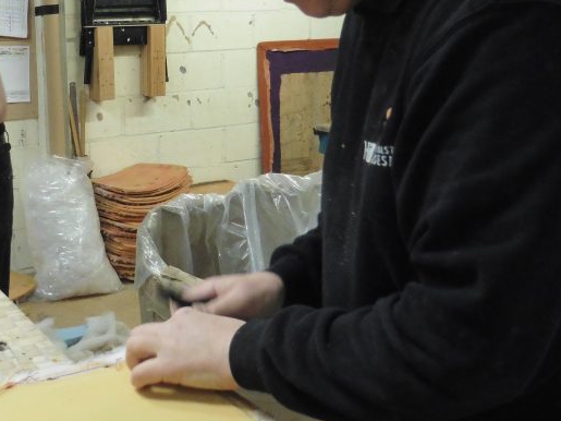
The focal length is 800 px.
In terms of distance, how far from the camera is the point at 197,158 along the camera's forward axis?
4.43 metres

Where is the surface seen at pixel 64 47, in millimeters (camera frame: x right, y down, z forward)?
(-1074, -812, 3850)

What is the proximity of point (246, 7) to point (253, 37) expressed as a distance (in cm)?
17

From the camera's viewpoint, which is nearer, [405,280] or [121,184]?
[405,280]

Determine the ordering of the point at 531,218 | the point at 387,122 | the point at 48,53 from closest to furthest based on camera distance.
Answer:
the point at 531,218, the point at 387,122, the point at 48,53

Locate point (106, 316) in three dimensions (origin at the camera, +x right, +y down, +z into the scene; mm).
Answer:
(-650, 396, 2959)

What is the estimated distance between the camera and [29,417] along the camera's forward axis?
825 millimetres

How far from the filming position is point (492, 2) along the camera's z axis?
675 millimetres

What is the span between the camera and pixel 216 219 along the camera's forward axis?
3056 mm

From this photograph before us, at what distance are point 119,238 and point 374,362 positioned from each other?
3342 millimetres

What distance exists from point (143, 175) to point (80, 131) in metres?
0.39

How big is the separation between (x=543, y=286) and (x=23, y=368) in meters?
0.67

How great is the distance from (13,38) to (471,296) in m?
3.55

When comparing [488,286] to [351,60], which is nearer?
[488,286]

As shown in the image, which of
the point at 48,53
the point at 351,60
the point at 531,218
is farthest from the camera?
the point at 48,53

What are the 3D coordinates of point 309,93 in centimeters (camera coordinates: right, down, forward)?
(17, -69, 468)

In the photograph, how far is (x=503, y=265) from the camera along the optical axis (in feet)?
2.16

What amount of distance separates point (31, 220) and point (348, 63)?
3155 millimetres

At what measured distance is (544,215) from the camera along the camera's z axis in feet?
2.13

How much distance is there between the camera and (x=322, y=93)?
15.4ft

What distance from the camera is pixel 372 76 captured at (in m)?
0.87

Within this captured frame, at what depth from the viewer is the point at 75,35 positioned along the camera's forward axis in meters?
3.92
